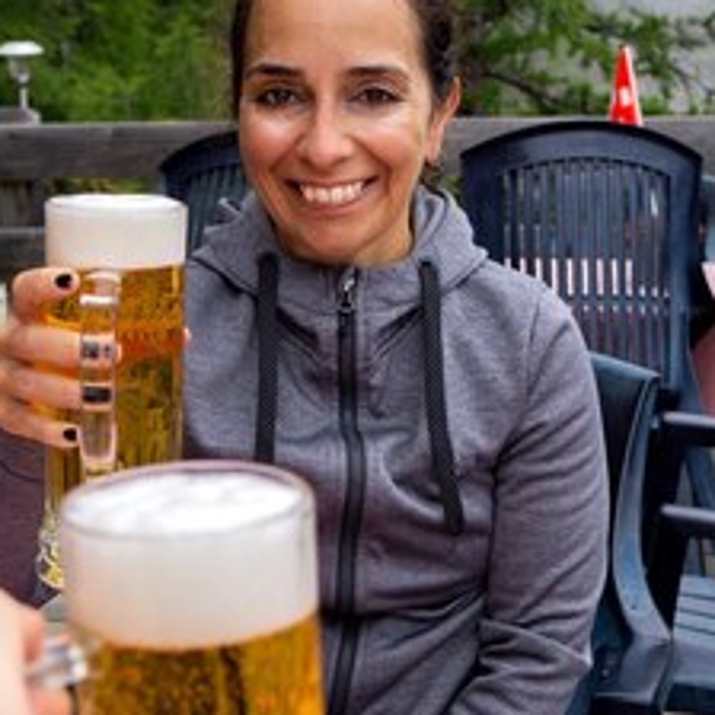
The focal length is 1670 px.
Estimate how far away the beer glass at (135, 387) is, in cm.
111.1
